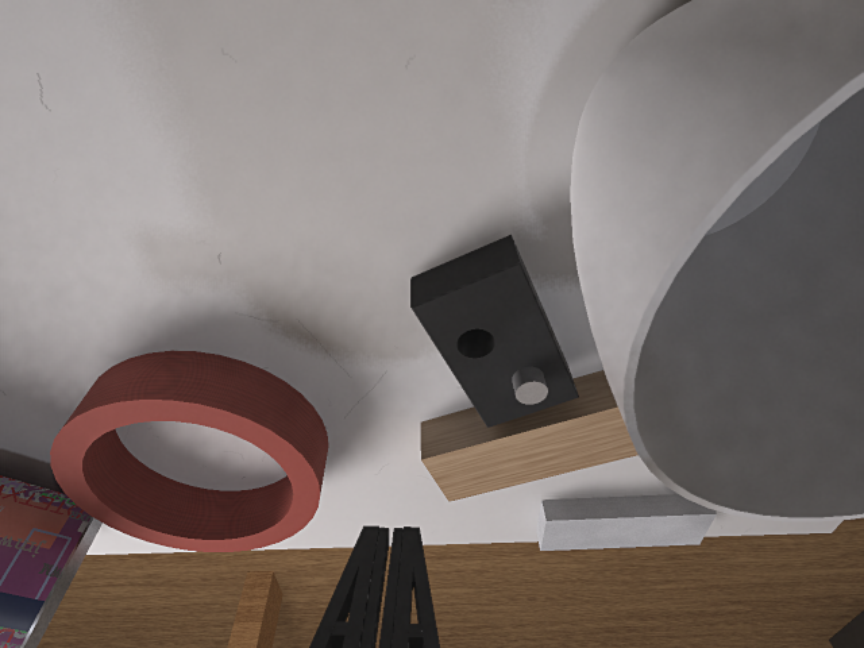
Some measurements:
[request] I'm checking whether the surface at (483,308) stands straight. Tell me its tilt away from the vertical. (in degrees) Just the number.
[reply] 90
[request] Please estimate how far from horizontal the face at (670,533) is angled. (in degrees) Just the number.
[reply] 0
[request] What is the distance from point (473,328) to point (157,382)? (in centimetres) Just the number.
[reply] 10.7
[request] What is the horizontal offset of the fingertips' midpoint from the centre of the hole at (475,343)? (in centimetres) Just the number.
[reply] 2.9
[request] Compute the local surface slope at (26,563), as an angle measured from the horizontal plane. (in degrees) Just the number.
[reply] 74
